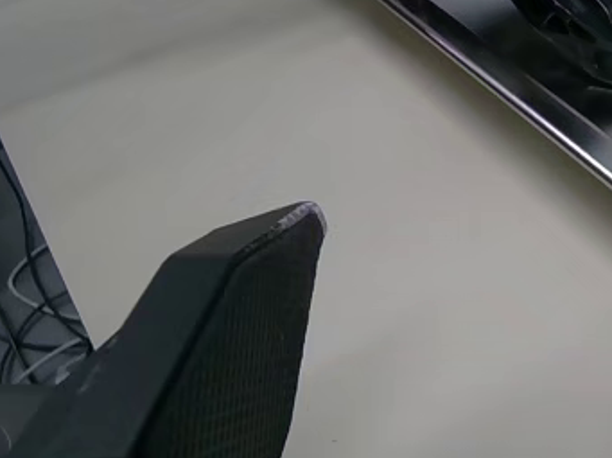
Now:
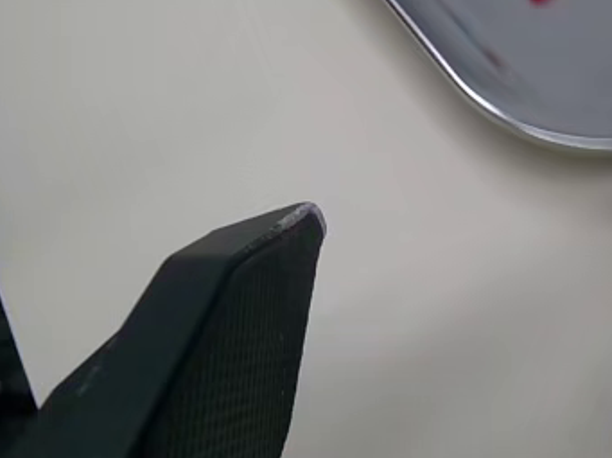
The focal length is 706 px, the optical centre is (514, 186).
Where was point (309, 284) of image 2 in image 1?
on the gripper
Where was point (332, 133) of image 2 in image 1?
out of view
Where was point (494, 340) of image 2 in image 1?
out of view
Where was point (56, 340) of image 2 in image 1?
out of view
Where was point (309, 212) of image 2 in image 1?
on the gripper
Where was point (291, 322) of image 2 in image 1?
on the gripper
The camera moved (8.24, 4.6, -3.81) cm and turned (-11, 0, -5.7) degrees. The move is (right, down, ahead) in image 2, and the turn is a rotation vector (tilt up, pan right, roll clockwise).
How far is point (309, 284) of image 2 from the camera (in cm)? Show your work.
Match in image 1: it moves with the camera, so can't triangulate
Estimated depth ≈ 9.5 cm
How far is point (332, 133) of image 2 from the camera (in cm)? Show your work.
Match in image 1: out of view, so can't triangulate
Estimated depth ≈ 20.3 cm
